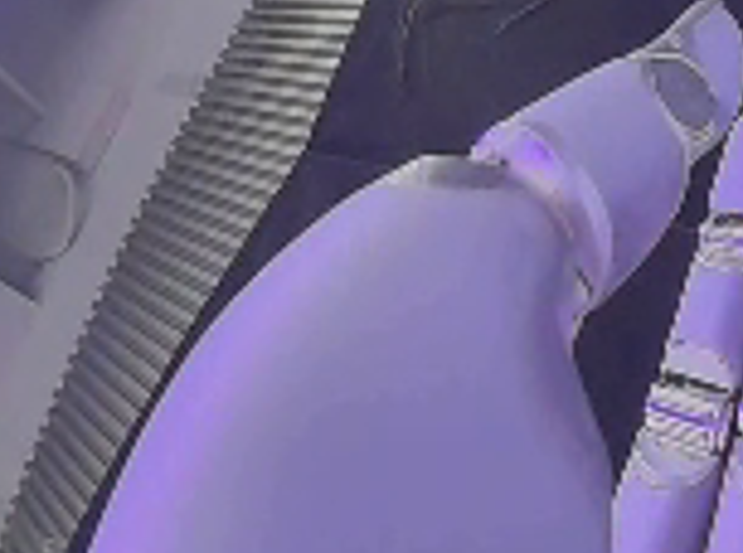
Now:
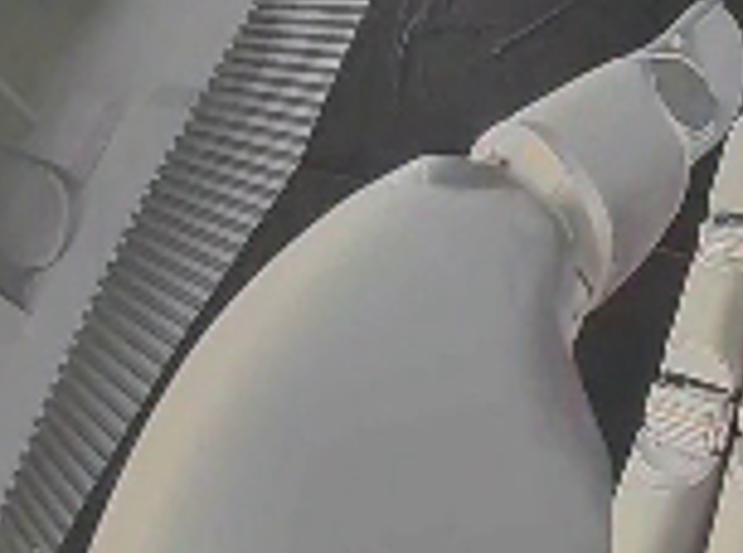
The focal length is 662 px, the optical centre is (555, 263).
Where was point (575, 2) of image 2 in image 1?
out of view
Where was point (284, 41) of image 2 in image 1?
[288, 25]
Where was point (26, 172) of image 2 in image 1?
[34, 164]
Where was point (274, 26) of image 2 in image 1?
[278, 11]
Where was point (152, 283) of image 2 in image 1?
[160, 269]
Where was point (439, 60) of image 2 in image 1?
[444, 40]
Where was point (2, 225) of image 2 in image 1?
[11, 218]
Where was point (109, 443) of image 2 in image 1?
[120, 430]
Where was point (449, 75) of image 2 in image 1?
[454, 54]
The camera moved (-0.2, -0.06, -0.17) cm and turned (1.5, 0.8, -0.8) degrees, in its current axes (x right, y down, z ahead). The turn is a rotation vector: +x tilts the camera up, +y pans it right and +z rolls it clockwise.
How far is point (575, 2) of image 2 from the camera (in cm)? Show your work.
Same point in image 1: out of view, so can't triangulate
Depth ≈ 115.8 cm
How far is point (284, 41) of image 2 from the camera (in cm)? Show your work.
Same point in image 1: (288, 25)
Lens distortion: too large to triangulate
Depth ≈ 152.1 cm
